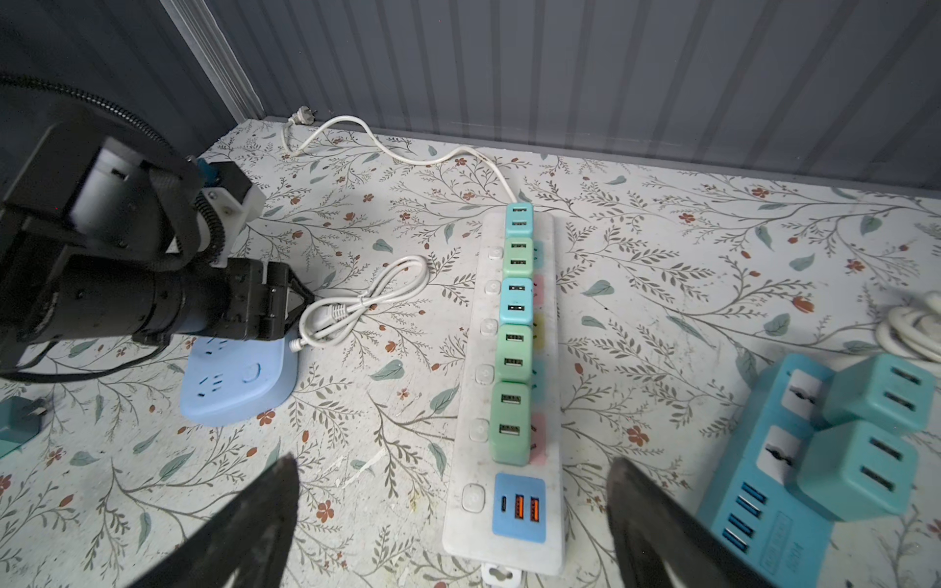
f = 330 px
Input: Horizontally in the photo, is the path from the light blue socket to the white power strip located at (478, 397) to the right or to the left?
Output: Right
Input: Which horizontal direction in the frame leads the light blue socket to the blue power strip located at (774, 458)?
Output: Right
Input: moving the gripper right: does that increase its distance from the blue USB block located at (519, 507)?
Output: No
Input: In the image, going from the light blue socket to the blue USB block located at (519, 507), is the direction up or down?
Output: Down
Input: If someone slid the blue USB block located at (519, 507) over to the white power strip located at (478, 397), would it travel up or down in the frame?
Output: Up
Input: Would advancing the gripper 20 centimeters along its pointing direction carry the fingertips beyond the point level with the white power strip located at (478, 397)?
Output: Yes
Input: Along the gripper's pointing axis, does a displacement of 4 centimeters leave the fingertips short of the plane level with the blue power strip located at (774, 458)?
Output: Yes
